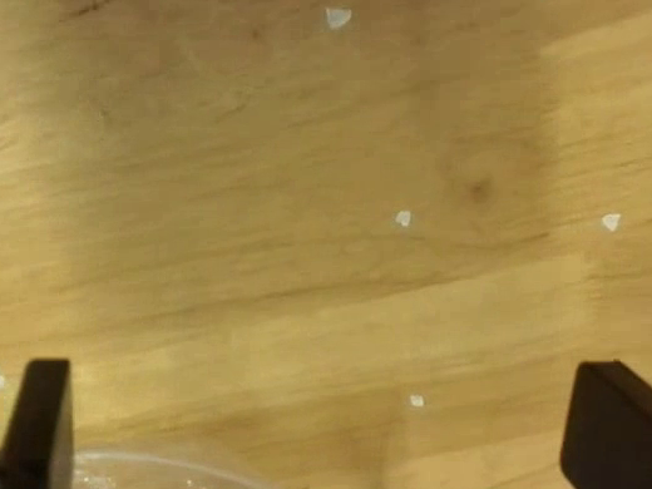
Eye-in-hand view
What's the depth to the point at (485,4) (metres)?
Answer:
0.301 metres
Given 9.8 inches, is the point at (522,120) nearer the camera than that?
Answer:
no
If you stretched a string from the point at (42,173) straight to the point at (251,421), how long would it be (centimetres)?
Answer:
12.5 centimetres
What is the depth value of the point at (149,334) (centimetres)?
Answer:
32.3 centimetres
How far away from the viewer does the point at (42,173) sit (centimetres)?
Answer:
28.9 centimetres
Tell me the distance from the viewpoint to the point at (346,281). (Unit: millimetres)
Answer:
331 millimetres
